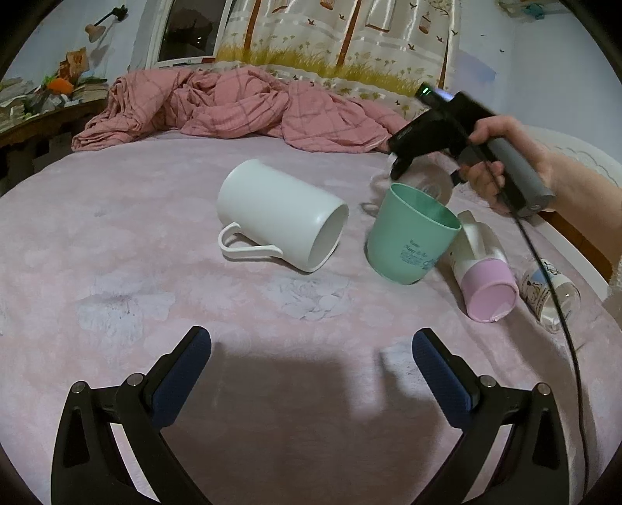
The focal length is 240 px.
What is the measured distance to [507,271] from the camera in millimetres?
185

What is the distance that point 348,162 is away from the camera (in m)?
0.67

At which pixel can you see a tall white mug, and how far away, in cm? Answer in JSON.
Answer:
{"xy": [279, 220], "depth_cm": 19.7}

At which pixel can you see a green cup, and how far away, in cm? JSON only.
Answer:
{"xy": [409, 233], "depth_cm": 21.1}

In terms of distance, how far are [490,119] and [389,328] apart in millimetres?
230

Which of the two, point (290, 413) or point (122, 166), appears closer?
point (290, 413)

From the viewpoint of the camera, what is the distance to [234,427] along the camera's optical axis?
9.8 centimetres

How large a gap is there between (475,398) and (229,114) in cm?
87.4

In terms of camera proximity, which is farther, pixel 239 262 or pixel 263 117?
pixel 263 117

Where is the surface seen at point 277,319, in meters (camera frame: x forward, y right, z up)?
(0.168, -0.023, -0.043)

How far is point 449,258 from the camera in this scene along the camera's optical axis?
0.890 feet

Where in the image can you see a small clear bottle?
[536, 293]

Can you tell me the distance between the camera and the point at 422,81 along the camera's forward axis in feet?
2.71

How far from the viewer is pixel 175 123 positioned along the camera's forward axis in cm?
73.1

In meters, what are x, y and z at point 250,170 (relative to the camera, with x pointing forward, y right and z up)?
(0.214, -0.057, 0.086)

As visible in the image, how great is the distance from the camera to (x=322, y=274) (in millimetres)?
225

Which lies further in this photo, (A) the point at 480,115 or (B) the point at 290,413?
(A) the point at 480,115

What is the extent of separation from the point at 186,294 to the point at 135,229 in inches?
5.16

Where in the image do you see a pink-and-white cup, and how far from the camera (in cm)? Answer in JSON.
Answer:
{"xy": [486, 279], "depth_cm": 18.6}

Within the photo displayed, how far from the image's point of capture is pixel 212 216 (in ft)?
0.88

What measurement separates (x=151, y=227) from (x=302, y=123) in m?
0.74

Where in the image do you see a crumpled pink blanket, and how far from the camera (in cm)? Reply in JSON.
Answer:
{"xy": [233, 105], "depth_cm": 67.4}
